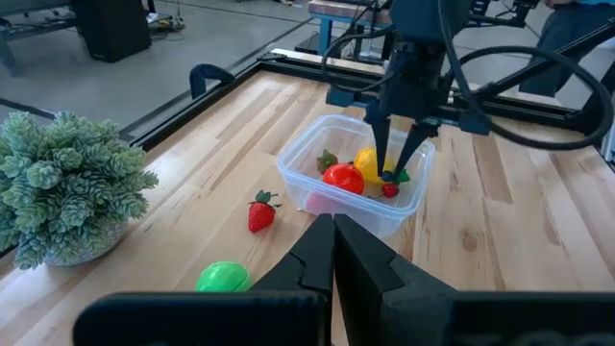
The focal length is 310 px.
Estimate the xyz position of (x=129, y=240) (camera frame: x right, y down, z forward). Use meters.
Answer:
(-0.202, 0.072, 0.345)

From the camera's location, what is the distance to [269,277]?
63mm

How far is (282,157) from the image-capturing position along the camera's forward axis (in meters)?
0.374

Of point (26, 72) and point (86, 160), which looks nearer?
point (86, 160)

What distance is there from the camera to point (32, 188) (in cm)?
23.6

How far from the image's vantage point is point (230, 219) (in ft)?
1.252

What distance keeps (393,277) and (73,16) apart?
4512 millimetres

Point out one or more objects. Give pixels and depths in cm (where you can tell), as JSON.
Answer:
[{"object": "strawberry", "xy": [260, 212], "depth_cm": 36.5}, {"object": "clear tupperware", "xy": [306, 154]}]

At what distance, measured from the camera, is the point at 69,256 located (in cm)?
26.1

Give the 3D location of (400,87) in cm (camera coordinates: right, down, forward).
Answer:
(9.6, -9.3, 32.9)

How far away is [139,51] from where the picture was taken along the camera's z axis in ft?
11.046

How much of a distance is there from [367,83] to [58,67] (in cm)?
342.2

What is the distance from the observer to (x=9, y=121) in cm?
25.3

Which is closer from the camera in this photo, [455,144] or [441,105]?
[441,105]

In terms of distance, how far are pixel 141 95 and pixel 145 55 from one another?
3.433 ft

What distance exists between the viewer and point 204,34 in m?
3.991

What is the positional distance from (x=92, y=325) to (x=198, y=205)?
0.381m

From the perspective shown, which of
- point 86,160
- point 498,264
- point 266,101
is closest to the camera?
point 86,160
